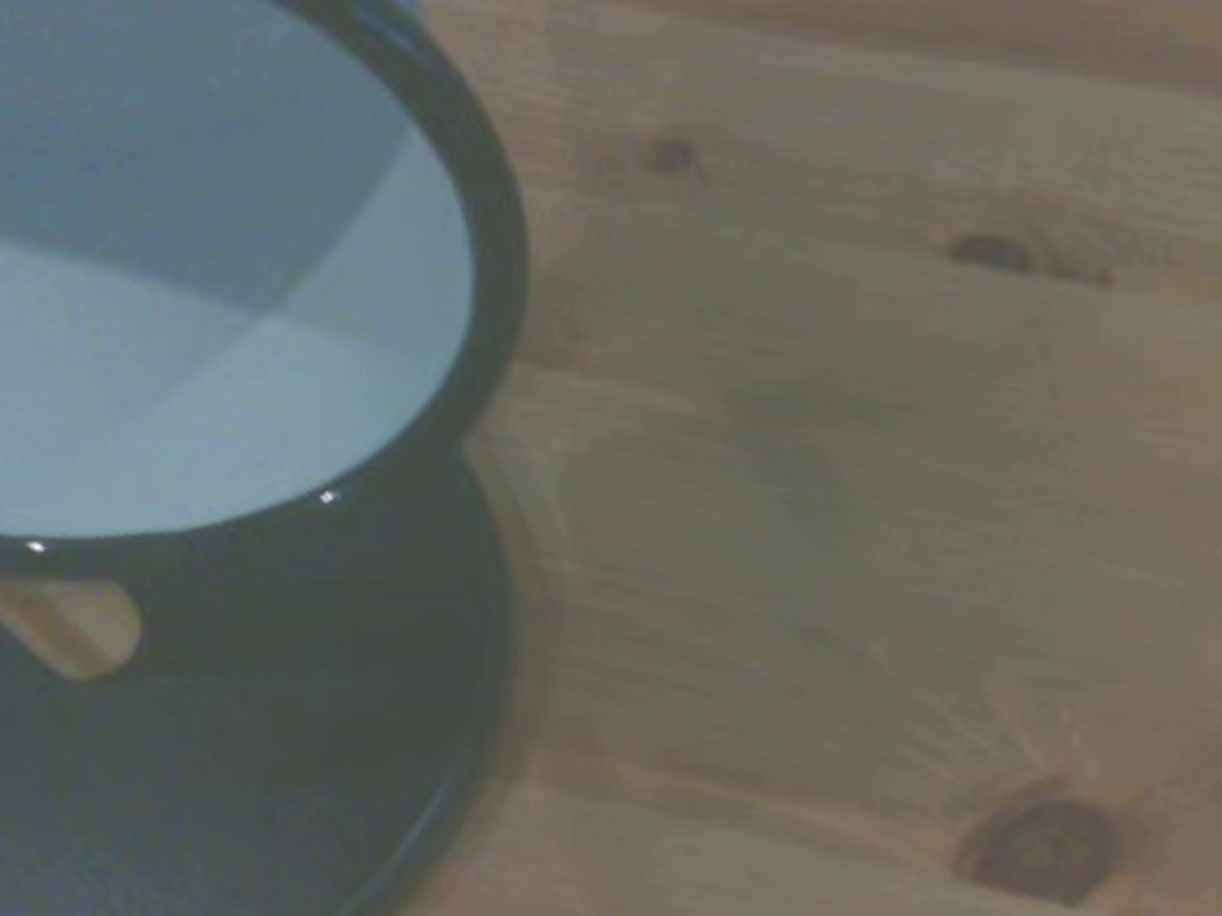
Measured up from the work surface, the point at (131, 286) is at 12 centimeters.
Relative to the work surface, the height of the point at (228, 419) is 12 centimeters.
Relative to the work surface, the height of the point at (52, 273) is 12 centimeters.
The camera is 28 centimeters above the work surface.
